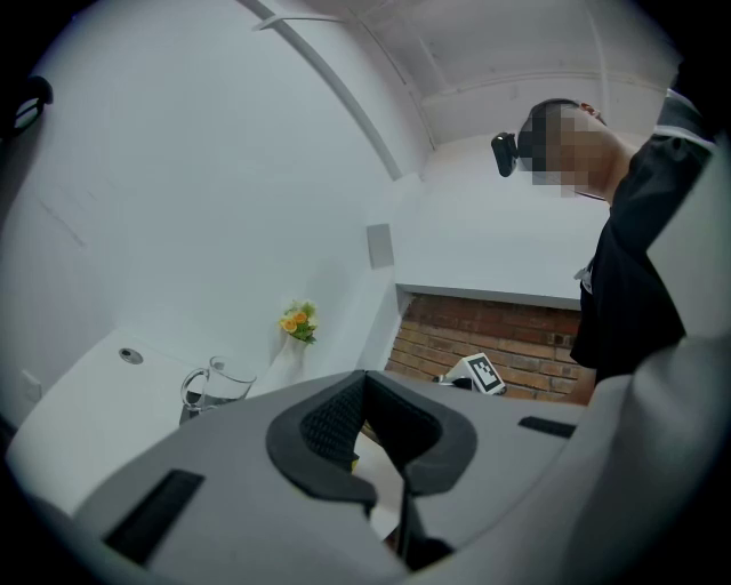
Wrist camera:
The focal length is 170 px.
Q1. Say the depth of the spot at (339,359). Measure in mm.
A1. About 695 millimetres from the camera.

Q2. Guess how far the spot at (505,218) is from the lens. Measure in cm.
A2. Somewhere near 64.0 centimetres.

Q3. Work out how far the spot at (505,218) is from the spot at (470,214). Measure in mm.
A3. About 179 millimetres.

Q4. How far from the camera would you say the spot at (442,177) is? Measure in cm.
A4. The camera is 100.8 centimetres from the spot at (442,177).

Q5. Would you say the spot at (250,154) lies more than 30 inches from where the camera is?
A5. No.

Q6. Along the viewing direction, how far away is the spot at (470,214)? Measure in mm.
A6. Roughly 761 millimetres.

